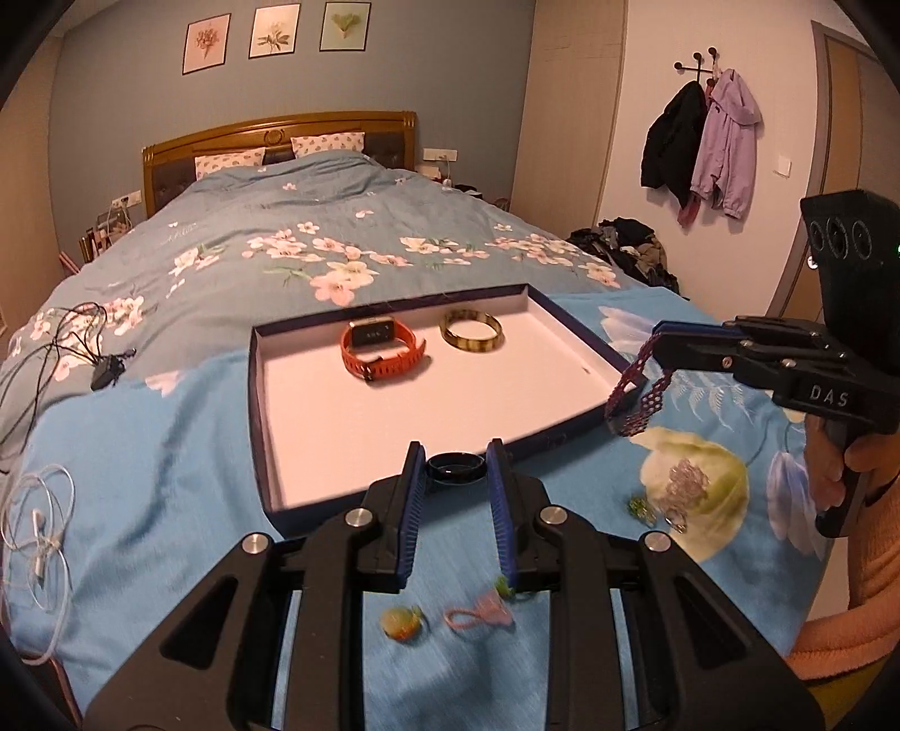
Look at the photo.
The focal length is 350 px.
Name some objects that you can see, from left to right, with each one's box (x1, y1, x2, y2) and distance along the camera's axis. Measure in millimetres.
white shallow box: [249, 285, 628, 536]; 226 mm
red smartwatch: [340, 316, 426, 382]; 308 mm
brown bangle bracelet: [440, 309, 503, 353]; 319 mm
pink hair tie: [444, 589, 514, 631]; 145 mm
black jacket: [641, 81, 707, 207]; 1127 mm

